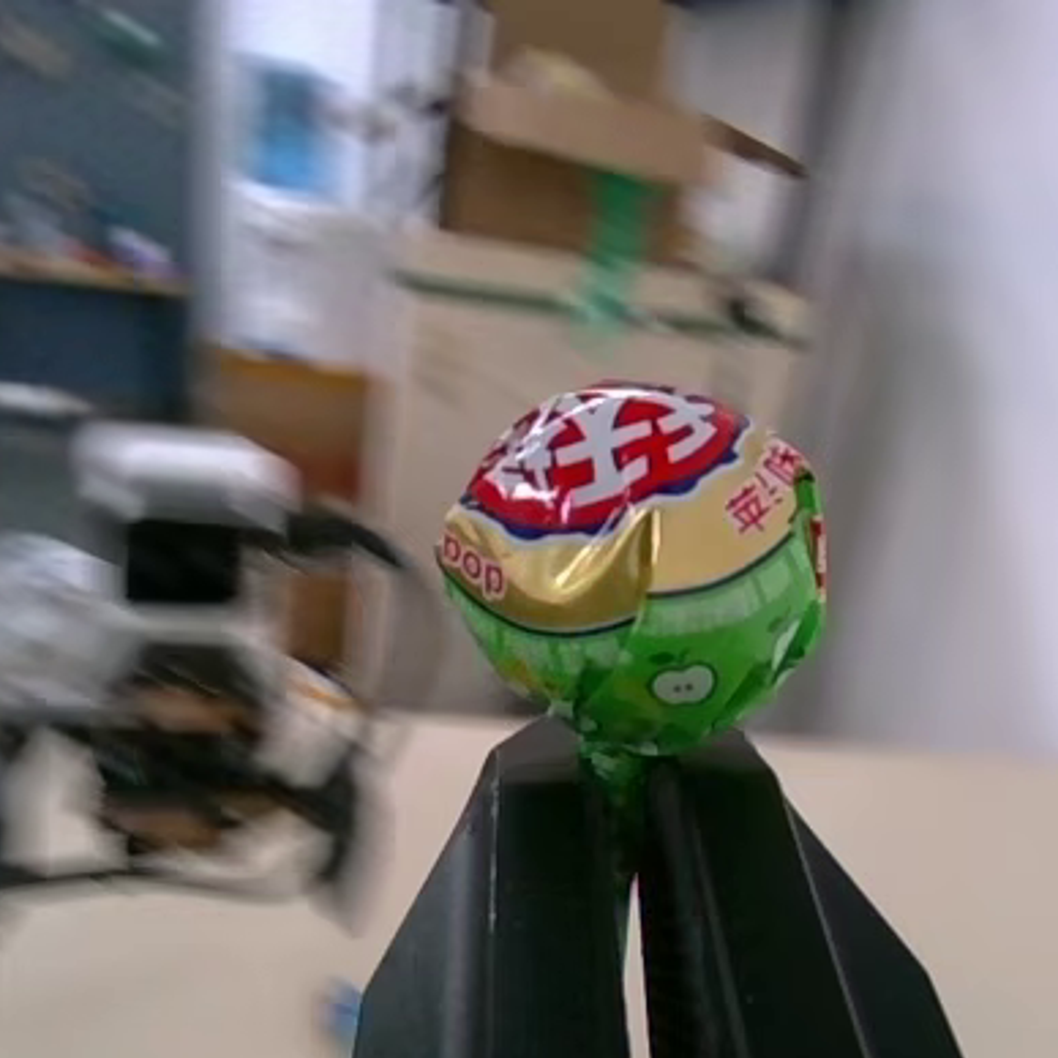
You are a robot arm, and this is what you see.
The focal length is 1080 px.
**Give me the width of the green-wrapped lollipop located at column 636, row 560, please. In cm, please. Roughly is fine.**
3 cm.

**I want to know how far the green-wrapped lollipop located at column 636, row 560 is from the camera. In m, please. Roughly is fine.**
0.07 m.

